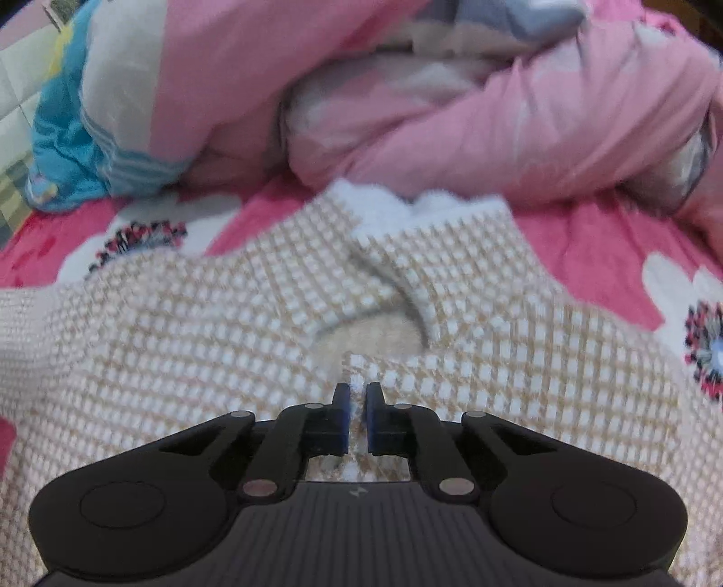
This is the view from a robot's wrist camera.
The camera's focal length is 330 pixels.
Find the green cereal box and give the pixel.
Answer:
I can't tell, because I don't see any green cereal box.
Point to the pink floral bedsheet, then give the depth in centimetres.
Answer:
(601, 252), 24.3 centimeters
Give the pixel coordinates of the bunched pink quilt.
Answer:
(497, 113)
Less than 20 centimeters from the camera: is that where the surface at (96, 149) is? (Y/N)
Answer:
N
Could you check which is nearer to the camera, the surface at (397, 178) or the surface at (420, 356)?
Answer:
Looks like the surface at (420, 356).
